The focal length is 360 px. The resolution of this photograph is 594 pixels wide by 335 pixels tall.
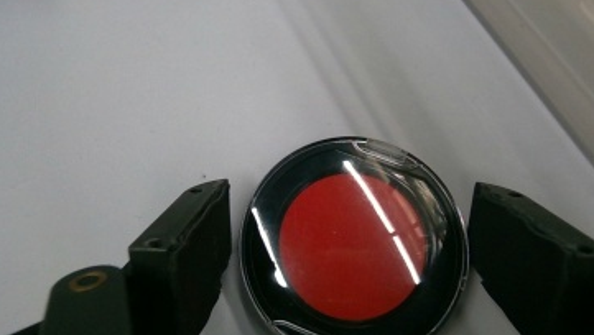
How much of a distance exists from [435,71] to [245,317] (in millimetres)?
102

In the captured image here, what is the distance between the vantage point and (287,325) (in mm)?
90

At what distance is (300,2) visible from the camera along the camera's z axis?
13.8 cm

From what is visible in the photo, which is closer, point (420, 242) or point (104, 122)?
point (420, 242)

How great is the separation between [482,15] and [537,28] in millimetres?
20

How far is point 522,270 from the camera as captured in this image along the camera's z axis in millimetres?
69

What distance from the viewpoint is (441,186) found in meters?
0.101

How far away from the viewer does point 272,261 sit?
9.6 centimetres

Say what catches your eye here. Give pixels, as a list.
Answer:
- clear lid [352,252]

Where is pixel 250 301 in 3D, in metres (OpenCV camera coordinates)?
(-0.013, 0.038, 0.100)

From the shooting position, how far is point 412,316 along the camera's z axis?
89mm

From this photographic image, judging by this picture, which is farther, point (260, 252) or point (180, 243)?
point (260, 252)

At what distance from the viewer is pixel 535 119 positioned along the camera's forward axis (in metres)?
0.116

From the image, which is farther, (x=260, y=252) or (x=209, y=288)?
(x=260, y=252)

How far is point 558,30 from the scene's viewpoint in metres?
0.129

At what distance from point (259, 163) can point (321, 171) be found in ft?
0.073

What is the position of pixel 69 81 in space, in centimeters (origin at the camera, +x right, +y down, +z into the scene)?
(-8.0, -3.1, 13.0)

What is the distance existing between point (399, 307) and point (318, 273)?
0.023 meters
